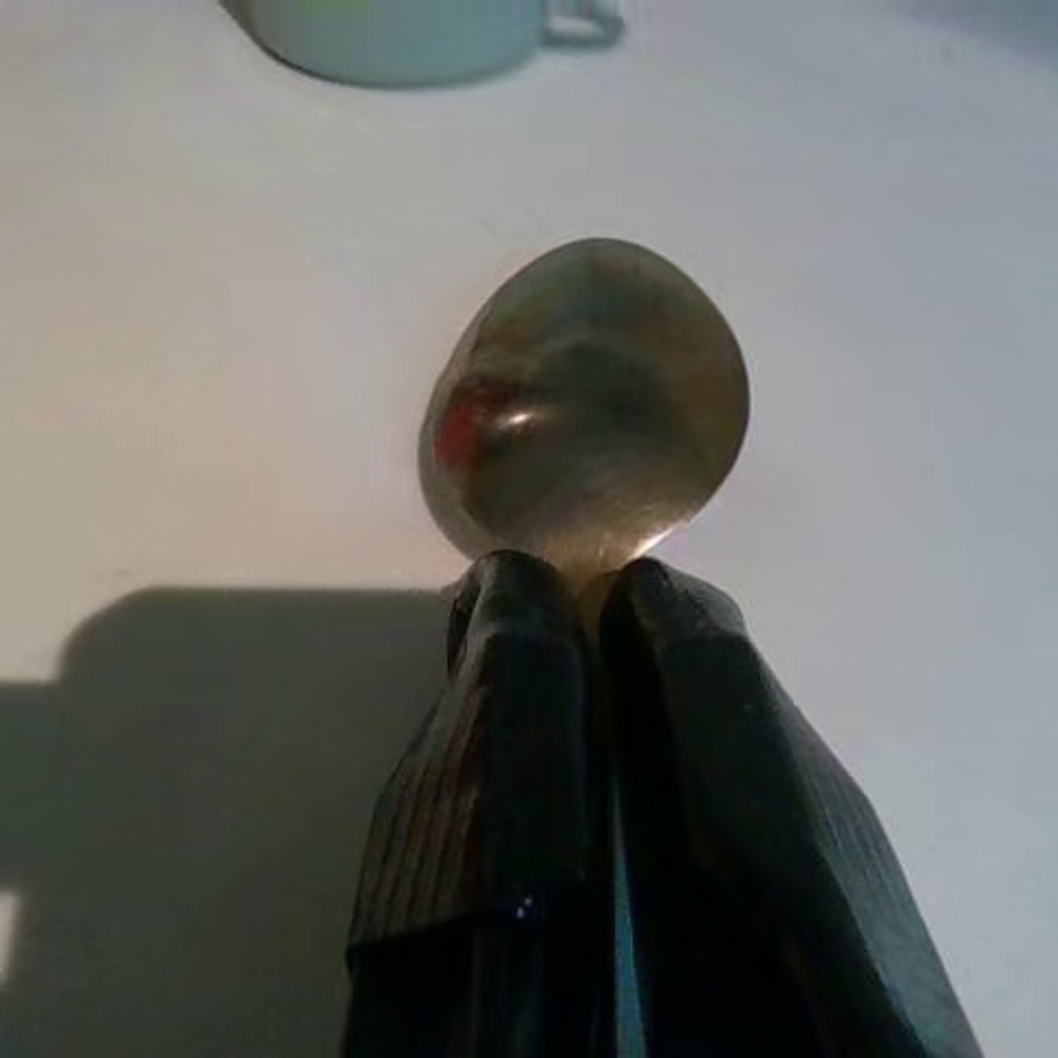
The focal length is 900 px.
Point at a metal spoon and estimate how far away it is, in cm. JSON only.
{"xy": [591, 397], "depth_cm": 12.2}
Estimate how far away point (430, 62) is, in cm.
21.4
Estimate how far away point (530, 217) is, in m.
0.191
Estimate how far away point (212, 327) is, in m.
0.162
